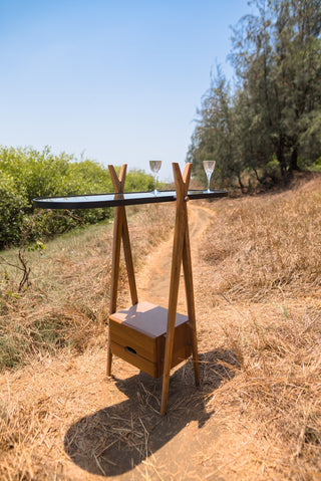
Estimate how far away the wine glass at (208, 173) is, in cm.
222.3
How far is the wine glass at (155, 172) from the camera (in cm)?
212.5
